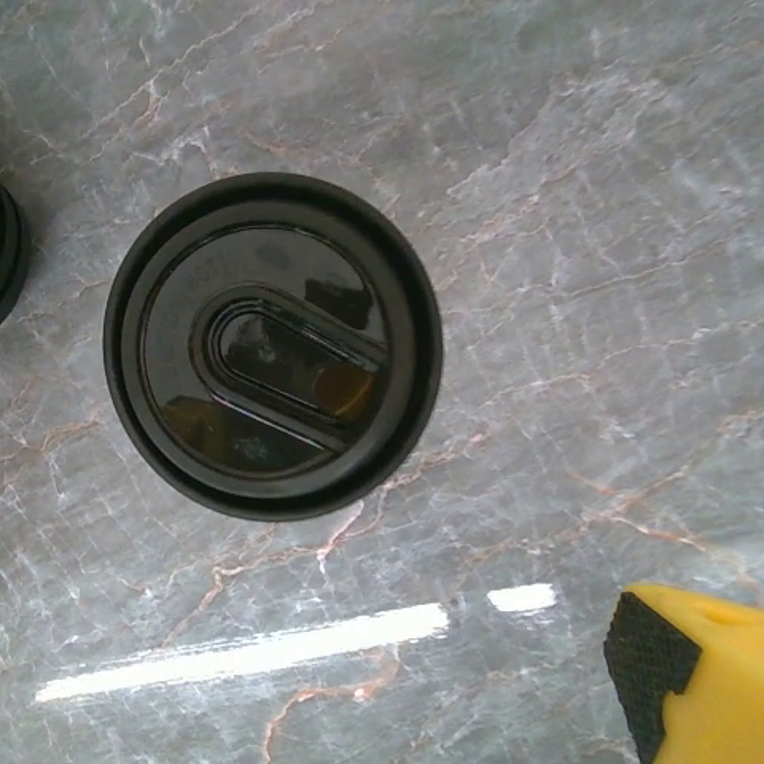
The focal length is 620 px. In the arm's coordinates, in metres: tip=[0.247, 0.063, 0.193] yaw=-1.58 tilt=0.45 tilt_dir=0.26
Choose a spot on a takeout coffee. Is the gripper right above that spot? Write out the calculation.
Takeout coffee: at (272, 344)
Going straight down, the gripper lands at: (332, 508)
Gap right in the image ≈ -0.013 m
Gap up in the image ≈ 0.042 m
Image right, in the arm's axes = (cos(yaw), sin(yaw)) = (cos(-1.58), sin(-1.58)) = (-0.009, -1.000)
Image up, in the arm's axes = (-sin(yaw), cos(yaw)) = (1.000, -0.009)
Move = gap right * image right + gap up * image up = -0.013 * (-0.009, -1.000) + 0.042 * (1.000, -0.009) = (0.042, 0.013) m
New position = tip + move = (0.247, 0.063) + (0.042, 0.013) = (0.289, 0.076) m
Length of the move = sqrt(0.042^2 + 0.013^2) = 0.044 m
Lined up (within 0.02 m)? 0.044 >= 0.02, so no
